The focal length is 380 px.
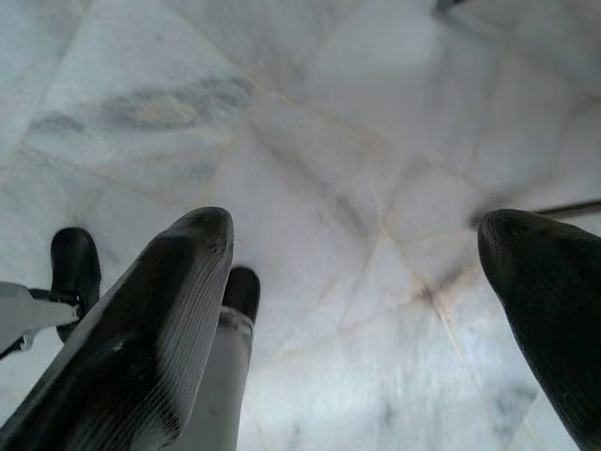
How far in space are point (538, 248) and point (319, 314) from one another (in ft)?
1.955

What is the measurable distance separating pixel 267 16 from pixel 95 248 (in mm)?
495

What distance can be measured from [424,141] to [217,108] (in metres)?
0.370

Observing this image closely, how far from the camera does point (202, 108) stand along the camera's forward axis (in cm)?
64.9

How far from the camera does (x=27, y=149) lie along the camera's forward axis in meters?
0.632

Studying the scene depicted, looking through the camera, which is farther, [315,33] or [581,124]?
[581,124]

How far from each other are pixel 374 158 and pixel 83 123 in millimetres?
500

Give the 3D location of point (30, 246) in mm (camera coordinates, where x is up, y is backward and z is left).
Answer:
(-50, -628, 446)

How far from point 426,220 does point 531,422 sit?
1.359 feet

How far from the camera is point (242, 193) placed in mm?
647

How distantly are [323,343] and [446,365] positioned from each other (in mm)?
225

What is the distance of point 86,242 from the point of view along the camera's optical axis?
617 millimetres

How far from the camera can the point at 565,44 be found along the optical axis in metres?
0.828

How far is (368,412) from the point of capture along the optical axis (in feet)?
2.147

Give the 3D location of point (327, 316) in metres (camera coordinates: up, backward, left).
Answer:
(-0.170, -0.650, -0.049)

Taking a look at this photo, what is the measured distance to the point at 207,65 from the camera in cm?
65.4

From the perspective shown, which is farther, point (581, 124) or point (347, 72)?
point (581, 124)

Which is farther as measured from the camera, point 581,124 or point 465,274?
point 581,124

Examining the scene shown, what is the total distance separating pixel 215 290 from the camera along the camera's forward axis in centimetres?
8.3

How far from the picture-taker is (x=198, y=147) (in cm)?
64.6

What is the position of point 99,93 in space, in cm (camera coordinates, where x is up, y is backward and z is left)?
(21.0, -64.3, 34.0)
